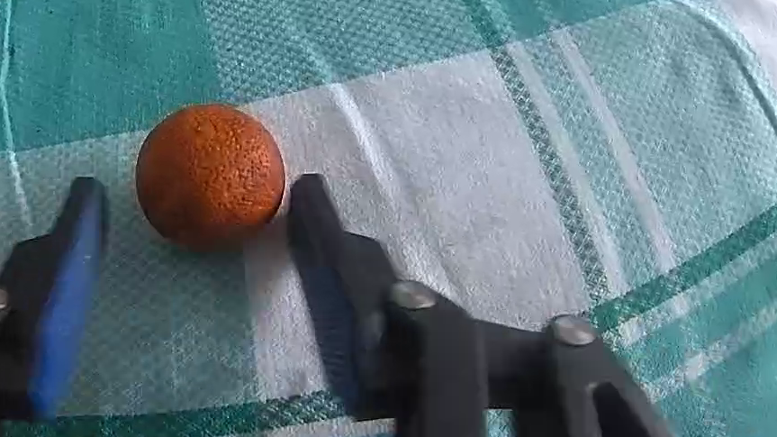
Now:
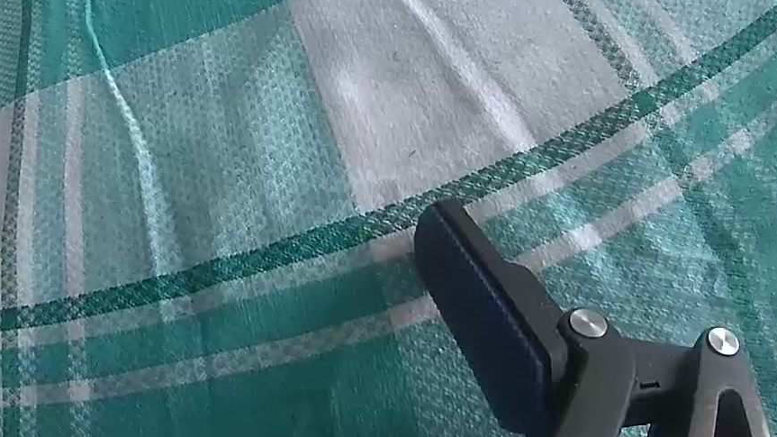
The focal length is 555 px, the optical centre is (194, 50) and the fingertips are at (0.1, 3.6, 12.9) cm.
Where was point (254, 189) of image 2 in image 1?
[149, 347]
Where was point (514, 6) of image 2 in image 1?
[486, 172]
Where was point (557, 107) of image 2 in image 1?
[507, 310]
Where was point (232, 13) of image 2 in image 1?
[159, 112]
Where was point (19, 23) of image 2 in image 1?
out of view
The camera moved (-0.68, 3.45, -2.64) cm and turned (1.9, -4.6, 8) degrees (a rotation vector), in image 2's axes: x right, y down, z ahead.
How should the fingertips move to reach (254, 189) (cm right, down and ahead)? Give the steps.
Match in image 1: (149, 347)
Lens distortion: too large to triangulate
Estimated depth ≈ 13.4 cm
Right of the camera = (x − centre x) × depth ÷ focal length = (254 − 194) × 13.4 ÷ 555 = 1.4 cm
Down from the camera = (y − centre y) × depth ÷ focal length = (189 − 50) × 13.4 ÷ 555 = 3.4 cm
From the fingertips = (right, down, depth) − fingertips = (1.4, 3.4, 13.4) − (0.1, 3.6, 12.9) = (1.3, -0.2, 0.5) cm
Between the fingers? maybe
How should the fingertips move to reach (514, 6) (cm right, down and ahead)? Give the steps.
Match in image 1: (486, 172)
Lens distortion: too large to triangulate
Estimated depth ≈ 13.6 cm
Right of the camera ≈ 8.9 cm
Down from the camera ≈ -1.2 cm
From the fingertips = (right, down, depth) − fingertips = (8.9, -1.2, 13.6) − (0.1, 3.6, 12.9) = (8.8, -4.8, 0.7) cm
Between the fingers? no
